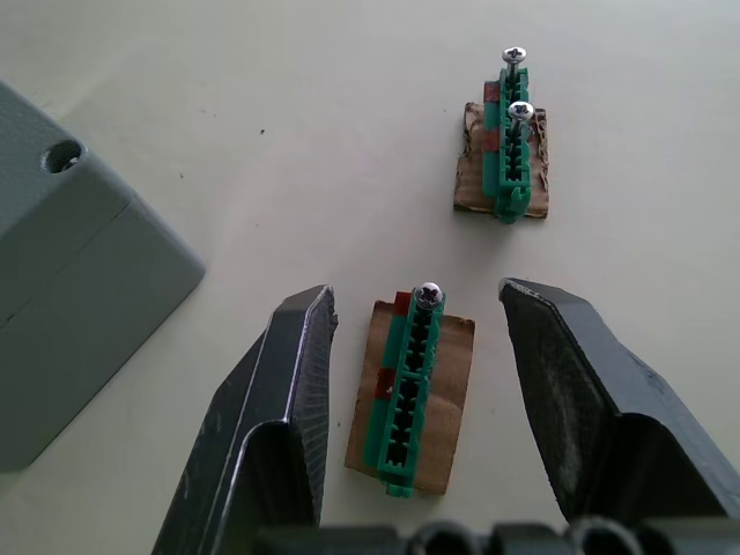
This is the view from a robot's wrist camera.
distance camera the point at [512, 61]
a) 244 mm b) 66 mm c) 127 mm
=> c
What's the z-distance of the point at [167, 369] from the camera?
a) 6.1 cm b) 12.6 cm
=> b
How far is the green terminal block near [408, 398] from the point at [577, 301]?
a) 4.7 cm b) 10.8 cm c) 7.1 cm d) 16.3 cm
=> a
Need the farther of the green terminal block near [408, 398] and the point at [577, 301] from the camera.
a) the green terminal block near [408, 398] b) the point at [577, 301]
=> a
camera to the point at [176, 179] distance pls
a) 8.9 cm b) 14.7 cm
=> b
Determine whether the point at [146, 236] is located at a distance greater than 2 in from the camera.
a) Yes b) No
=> a
